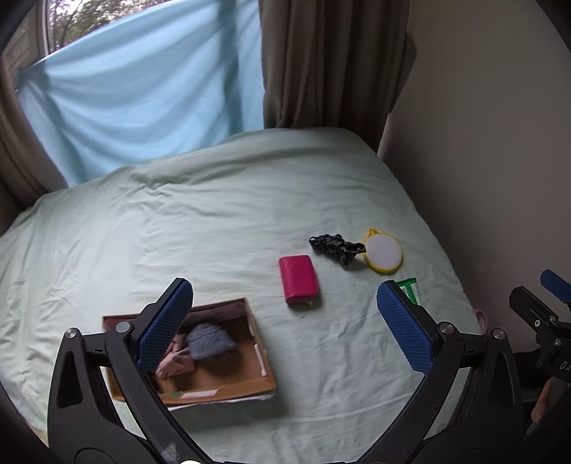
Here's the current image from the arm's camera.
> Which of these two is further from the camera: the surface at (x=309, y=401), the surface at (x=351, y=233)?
surface at (x=351, y=233)
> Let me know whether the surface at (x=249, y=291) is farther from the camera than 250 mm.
Yes
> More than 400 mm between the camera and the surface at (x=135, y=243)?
Yes
